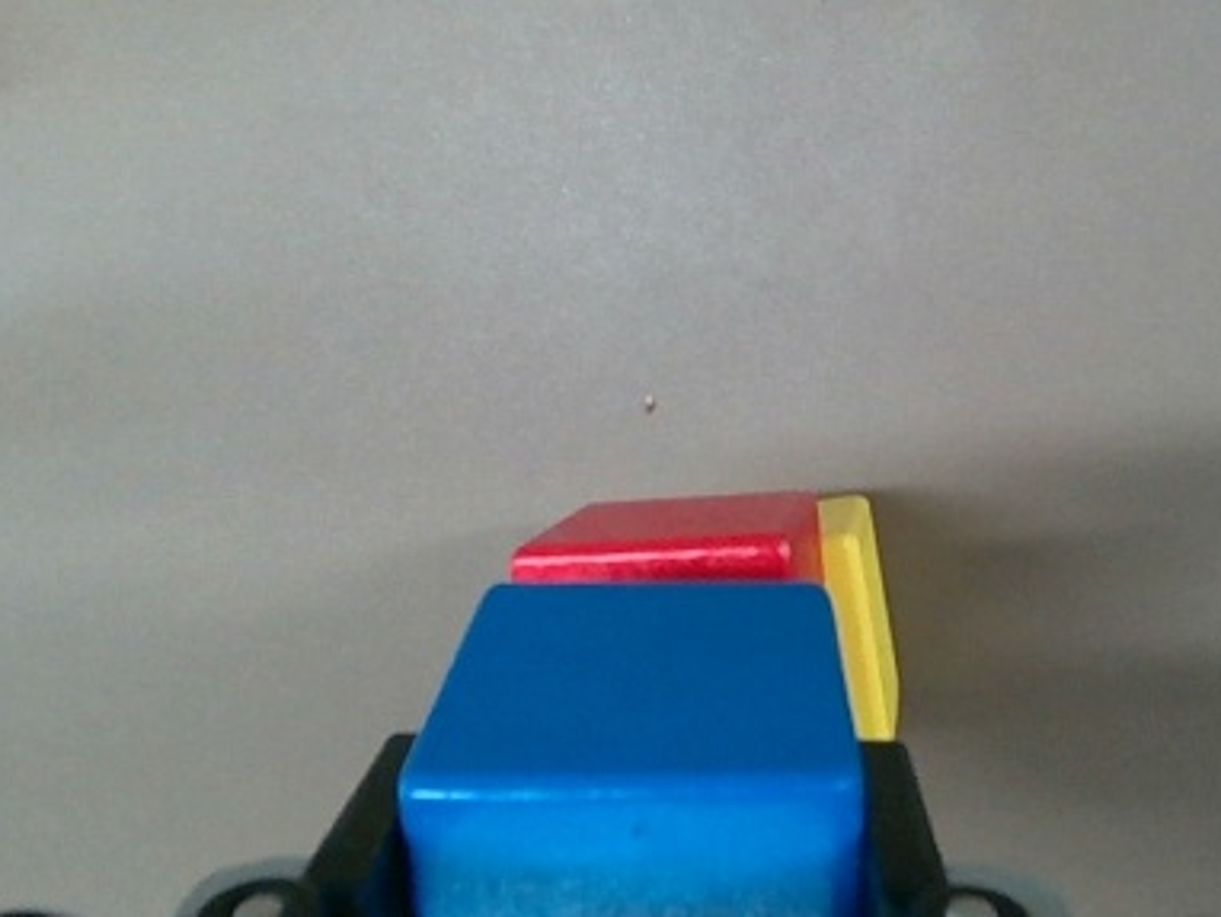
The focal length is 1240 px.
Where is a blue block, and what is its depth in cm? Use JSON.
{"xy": [634, 778], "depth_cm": 13.6}
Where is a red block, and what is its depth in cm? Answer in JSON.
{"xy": [733, 531], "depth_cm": 19.7}
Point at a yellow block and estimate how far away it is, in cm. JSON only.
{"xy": [861, 560], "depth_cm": 25.6}
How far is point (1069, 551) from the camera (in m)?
0.293
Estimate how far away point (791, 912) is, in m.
0.135
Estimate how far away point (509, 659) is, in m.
0.158
